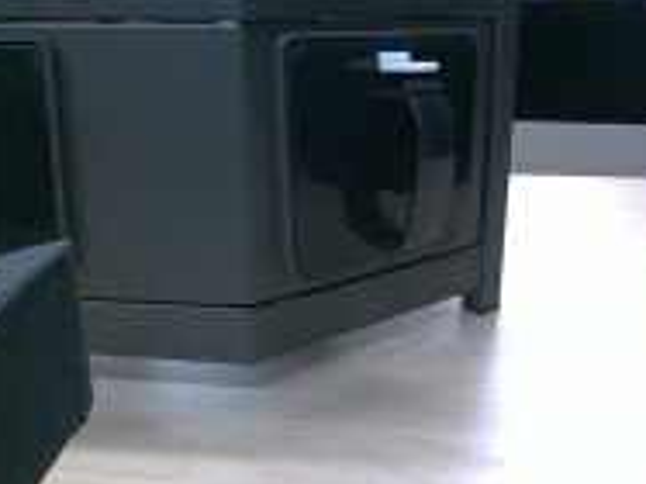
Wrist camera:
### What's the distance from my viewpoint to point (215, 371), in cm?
approximately 20.9 cm

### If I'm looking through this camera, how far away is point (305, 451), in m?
approximately 0.172 m

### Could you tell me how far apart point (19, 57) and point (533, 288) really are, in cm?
approximately 17.8 cm

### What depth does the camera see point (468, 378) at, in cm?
approximately 20.1 cm

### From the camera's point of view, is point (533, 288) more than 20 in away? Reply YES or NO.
NO

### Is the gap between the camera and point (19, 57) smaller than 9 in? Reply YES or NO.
YES

